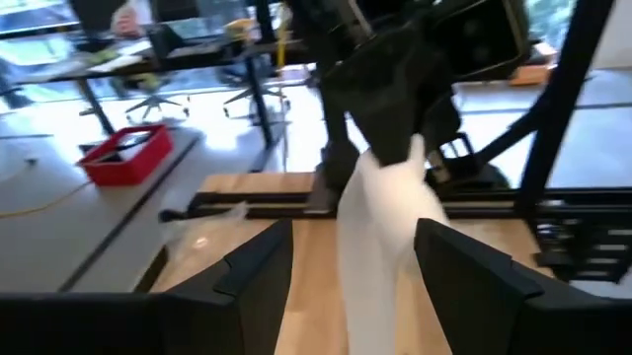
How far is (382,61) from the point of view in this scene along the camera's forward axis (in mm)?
174

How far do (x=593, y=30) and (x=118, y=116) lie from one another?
3818 millimetres

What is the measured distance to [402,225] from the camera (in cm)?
13.8

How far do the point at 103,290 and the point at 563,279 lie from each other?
1865 mm

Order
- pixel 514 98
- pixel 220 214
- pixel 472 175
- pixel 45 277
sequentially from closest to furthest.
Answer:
pixel 472 175
pixel 220 214
pixel 45 277
pixel 514 98

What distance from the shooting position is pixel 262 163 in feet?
7.78

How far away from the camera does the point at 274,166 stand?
7.559 feet

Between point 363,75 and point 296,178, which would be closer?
point 363,75

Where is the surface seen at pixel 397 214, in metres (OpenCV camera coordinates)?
(0.035, 0.015, 0.141)

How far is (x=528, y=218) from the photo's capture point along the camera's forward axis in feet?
2.13

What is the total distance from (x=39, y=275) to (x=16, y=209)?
37.01 inches

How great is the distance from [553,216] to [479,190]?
14.6cm

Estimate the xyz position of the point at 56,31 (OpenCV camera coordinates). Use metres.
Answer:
(-2.648, -1.517, 3.190)

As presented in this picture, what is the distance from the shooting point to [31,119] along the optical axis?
3.68 metres

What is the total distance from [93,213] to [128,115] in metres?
1.59

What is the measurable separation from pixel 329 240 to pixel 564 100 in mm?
479

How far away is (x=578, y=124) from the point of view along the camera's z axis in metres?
2.26

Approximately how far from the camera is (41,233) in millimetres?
2031

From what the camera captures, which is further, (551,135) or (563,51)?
(551,135)

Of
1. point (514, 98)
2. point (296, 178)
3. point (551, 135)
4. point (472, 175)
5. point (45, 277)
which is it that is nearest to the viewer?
point (551, 135)

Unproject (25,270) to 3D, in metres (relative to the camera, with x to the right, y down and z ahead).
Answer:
(-1.648, 0.504, 1.773)

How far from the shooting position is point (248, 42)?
2019mm

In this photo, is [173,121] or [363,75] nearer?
[363,75]
